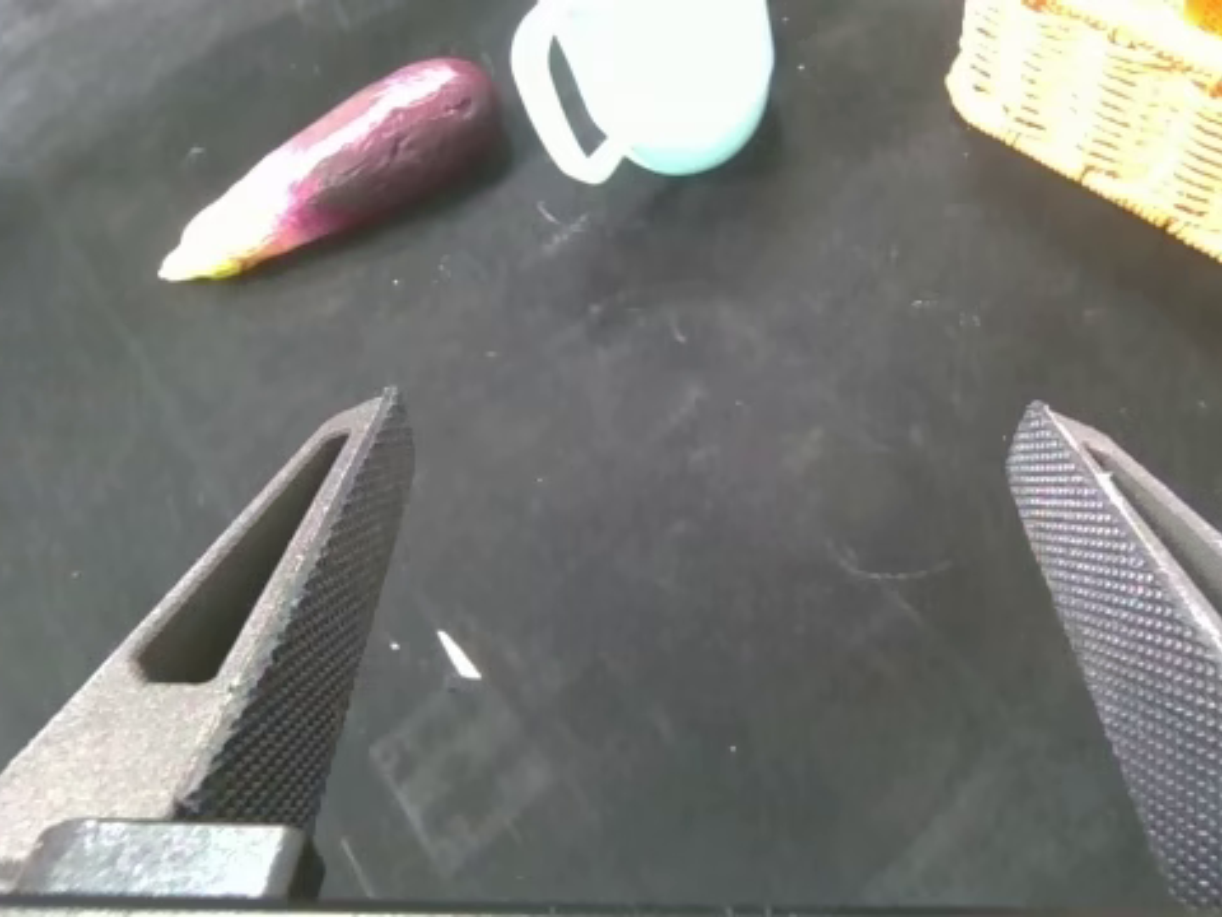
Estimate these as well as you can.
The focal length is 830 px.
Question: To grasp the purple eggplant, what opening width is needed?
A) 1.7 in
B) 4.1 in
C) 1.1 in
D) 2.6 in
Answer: A)

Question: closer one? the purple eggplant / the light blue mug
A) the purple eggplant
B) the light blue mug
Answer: B)

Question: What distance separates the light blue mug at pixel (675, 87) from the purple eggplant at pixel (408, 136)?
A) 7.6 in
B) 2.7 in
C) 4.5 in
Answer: C)

